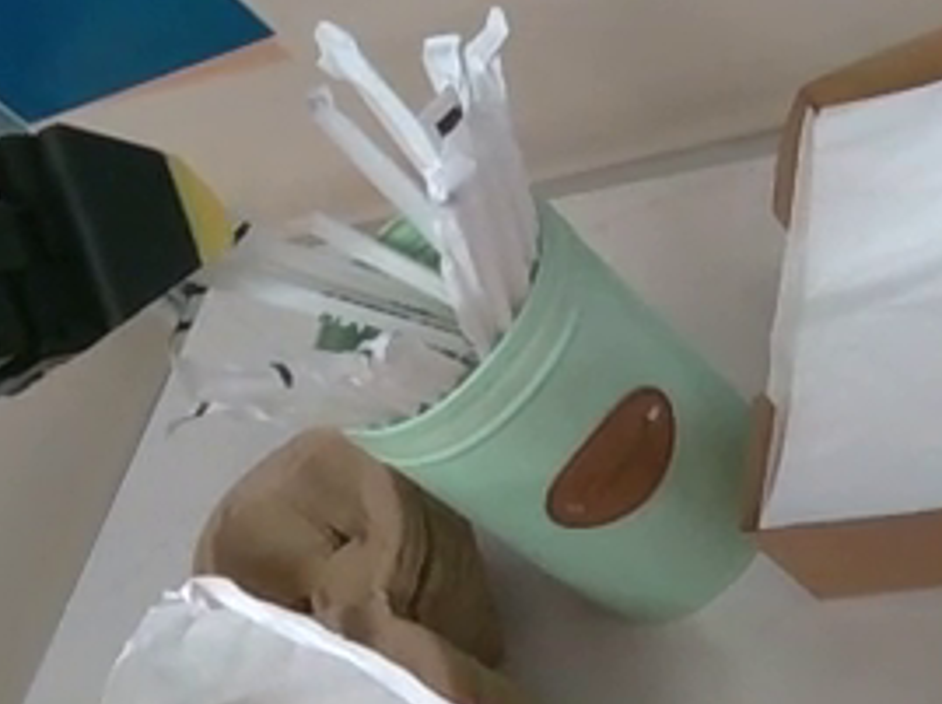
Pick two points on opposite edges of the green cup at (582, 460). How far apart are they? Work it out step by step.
True span ~ 9.4 cm
Edges: (513, 541), (684, 342)
Span in the image = sqrt((684 - 513)**2 + (541 - 342)**2) = 262 px
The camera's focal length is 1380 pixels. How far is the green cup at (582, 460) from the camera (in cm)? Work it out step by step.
Depth = focal length * true span / span in the image = 1380 * 9.4 / 262 = 49.5 cm
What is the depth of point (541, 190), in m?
0.753
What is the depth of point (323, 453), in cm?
56.6
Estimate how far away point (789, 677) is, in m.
0.503
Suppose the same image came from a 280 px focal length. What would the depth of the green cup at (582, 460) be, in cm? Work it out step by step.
Depth = focal length * true span / span in the image = 280 * 9.4 / 262 = 10.0 cm
